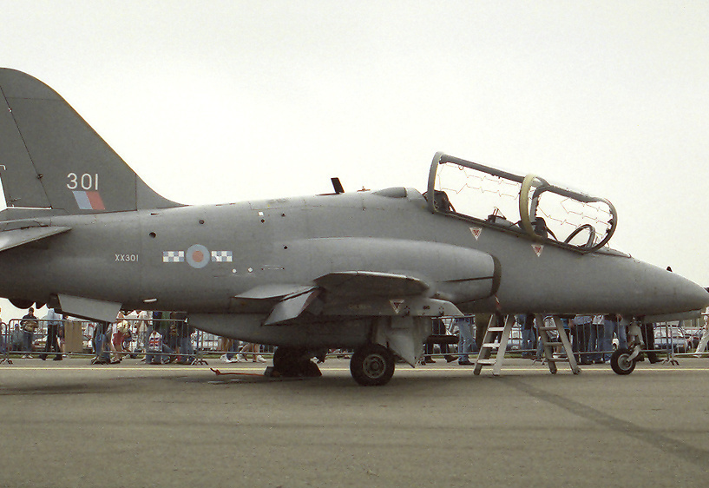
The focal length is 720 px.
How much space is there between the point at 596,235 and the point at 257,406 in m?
6.87

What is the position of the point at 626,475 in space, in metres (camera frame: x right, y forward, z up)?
(1.51, 4.05, -1.29)

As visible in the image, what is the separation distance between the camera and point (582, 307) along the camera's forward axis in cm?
1186

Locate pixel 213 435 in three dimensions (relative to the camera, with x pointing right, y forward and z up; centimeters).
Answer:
(-109, 556, -148)

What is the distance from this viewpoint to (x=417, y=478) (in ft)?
13.2

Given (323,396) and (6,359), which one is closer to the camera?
(323,396)

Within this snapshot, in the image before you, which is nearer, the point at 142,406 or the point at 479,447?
the point at 479,447

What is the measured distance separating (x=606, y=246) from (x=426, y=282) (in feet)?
12.5

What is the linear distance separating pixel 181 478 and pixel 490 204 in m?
8.39

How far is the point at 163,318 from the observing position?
772 inches

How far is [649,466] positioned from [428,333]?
6.26 meters

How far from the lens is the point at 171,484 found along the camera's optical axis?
383 cm

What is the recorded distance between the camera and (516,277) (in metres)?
11.5

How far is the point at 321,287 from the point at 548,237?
13.8 feet

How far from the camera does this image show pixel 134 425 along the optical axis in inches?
241

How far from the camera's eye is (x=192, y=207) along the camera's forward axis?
1084cm

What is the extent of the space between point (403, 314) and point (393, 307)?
0.17 m

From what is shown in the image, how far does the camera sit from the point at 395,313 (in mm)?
9895

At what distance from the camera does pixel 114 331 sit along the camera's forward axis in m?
22.9

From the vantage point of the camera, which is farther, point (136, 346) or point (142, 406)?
point (136, 346)

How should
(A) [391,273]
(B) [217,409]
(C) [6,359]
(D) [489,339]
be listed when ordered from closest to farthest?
(B) [217,409] < (A) [391,273] < (D) [489,339] < (C) [6,359]

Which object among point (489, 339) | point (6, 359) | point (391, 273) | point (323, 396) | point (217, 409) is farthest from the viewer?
point (6, 359)

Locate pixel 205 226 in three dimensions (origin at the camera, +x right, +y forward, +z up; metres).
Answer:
(-2.17, 10.52, 0.26)
